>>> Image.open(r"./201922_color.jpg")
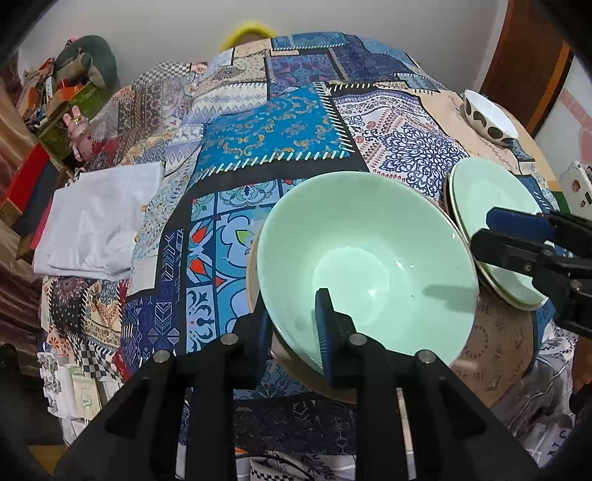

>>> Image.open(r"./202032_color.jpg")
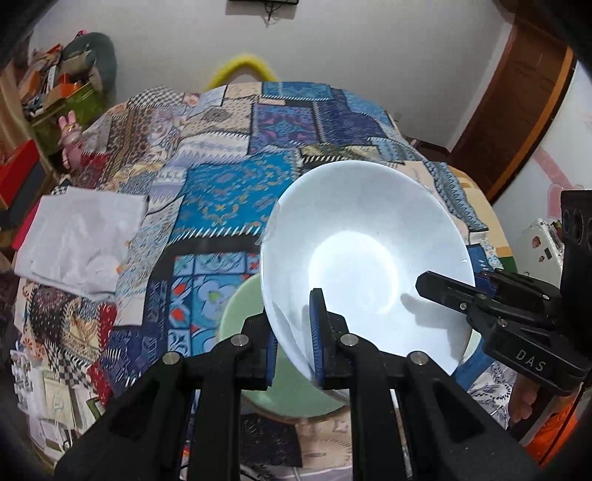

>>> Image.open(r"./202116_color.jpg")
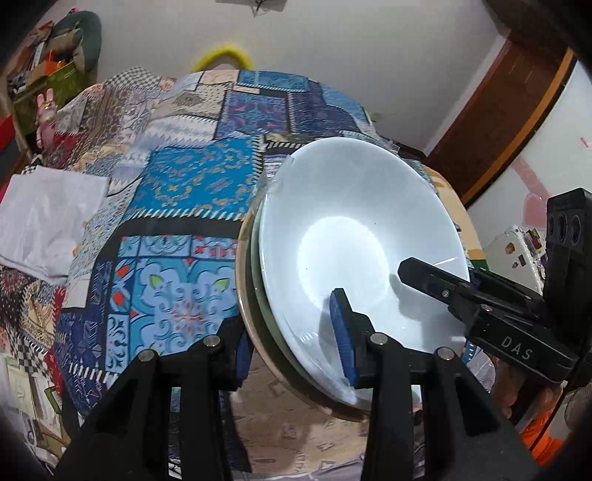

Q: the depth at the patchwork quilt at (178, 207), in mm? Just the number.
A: 263
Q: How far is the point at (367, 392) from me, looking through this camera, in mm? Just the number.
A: 76
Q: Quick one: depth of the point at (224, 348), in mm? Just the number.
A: 75
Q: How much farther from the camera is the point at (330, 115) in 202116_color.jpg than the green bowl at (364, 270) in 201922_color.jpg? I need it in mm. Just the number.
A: 458
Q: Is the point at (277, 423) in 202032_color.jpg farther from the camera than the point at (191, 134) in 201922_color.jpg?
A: No
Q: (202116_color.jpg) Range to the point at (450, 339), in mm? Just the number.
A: 115
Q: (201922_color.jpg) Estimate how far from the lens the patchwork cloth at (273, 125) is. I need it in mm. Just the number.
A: 271
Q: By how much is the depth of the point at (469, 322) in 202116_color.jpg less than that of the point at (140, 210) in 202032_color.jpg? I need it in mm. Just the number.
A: 354
